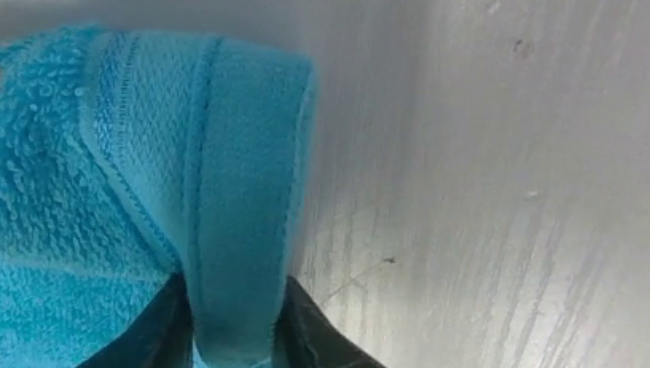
viewer distance to pixel [470, 182] (centimetres):
14
pixel [293, 40] depth (centimetres):
12
straight-line distance pixel [647, 131] to pixel [470, 182] (centimetres):
3
pixel [90, 311] distance to camera (centimetres):
14
sensor-to-pixel [413, 101] distance (centimetres):
12
pixel [647, 131] depth (centimetres):
13
camera range to pixel [548, 254] (centimetres):
15
